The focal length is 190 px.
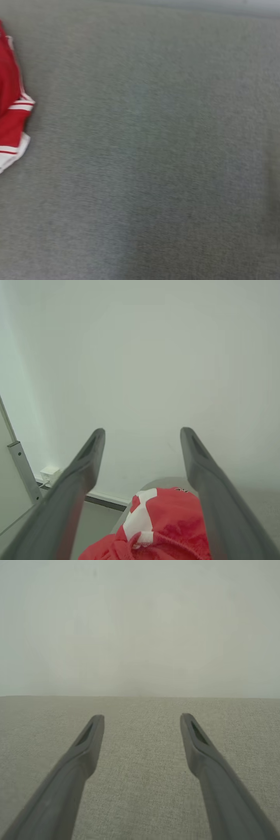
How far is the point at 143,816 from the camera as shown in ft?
0.500

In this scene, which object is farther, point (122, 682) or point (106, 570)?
point (122, 682)

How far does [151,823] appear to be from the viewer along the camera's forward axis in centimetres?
14.6

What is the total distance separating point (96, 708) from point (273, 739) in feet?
0.918

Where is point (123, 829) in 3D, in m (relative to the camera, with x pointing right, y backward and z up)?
(-0.013, -0.146, -0.104)

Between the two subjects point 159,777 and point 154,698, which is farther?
point 154,698

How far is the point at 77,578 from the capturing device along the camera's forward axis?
490mm

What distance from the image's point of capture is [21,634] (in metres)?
0.617

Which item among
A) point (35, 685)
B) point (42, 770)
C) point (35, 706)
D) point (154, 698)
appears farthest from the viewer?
point (35, 685)

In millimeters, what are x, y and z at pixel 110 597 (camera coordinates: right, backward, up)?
(-70, -482, 248)

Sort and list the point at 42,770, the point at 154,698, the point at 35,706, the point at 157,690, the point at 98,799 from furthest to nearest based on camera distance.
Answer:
the point at 157,690 > the point at 35,706 > the point at 154,698 > the point at 42,770 > the point at 98,799

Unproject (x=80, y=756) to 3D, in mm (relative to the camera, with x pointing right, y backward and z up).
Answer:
(-25, -81, -24)

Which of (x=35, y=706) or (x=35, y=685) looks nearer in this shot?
(x=35, y=706)

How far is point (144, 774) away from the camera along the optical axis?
0.630ft

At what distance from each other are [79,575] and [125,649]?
0.670 ft

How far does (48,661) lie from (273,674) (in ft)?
2.065

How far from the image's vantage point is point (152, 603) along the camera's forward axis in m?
0.456

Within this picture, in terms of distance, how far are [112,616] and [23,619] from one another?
295 mm

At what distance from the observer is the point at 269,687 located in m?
0.437

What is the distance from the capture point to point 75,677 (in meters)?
0.616

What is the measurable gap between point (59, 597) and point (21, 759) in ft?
1.474

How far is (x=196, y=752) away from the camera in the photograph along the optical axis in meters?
0.085

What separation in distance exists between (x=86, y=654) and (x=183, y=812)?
51.1cm
